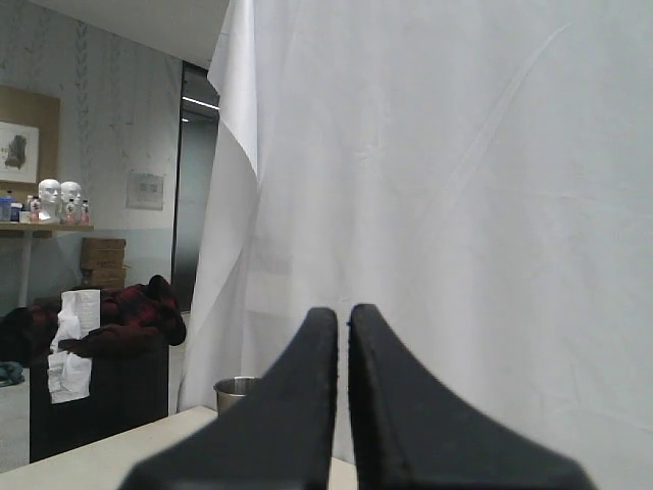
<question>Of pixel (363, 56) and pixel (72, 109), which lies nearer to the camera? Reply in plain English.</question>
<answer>Between pixel (72, 109) and pixel (363, 56), the nearer to the camera turns out to be pixel (363, 56).</answer>
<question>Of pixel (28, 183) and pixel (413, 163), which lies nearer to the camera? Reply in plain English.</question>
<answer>Between pixel (413, 163) and pixel (28, 183), the nearer to the camera turns out to be pixel (413, 163).</answer>
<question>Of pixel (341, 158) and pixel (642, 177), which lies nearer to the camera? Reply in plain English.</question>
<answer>Between pixel (642, 177) and pixel (341, 158), the nearer to the camera turns out to be pixel (642, 177).</answer>
